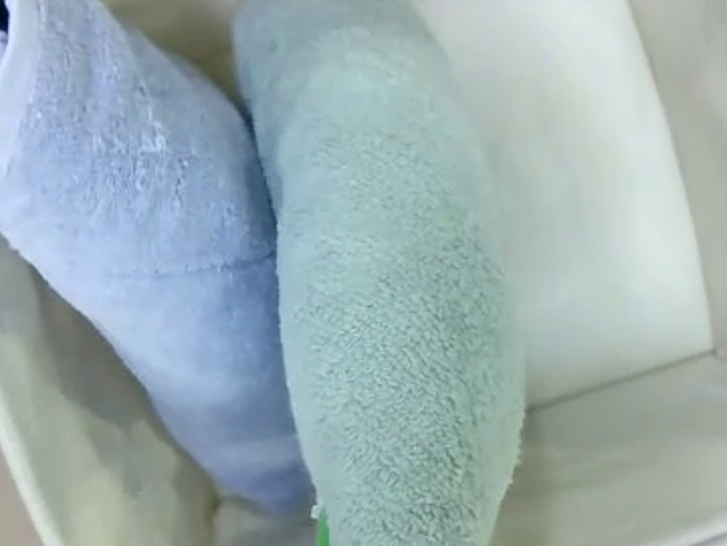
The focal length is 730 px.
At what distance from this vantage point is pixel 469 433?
120 millimetres

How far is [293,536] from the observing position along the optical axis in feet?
0.93

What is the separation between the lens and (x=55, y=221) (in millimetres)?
175

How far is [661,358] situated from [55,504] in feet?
0.89

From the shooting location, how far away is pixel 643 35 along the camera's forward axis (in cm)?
31.0

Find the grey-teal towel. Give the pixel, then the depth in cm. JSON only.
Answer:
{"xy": [392, 399], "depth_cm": 12.1}

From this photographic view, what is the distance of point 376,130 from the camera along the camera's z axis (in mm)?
161

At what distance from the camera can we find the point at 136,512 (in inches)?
9.80

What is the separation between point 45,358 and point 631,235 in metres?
0.25

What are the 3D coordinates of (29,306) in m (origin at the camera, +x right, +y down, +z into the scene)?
(-0.109, 0.009, 0.224)

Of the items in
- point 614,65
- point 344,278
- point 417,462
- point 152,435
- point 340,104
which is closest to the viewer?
point 417,462

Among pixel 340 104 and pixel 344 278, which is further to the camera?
pixel 340 104

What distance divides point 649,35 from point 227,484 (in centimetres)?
27.2

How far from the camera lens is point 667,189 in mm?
321

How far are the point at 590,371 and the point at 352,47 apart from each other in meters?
0.21

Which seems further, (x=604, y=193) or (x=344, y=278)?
(x=604, y=193)

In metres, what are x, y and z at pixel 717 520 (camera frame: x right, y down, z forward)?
(0.113, 0.076, 0.205)

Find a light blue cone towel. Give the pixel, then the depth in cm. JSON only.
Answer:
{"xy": [132, 217], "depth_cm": 18.6}

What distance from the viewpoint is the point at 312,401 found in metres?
0.13
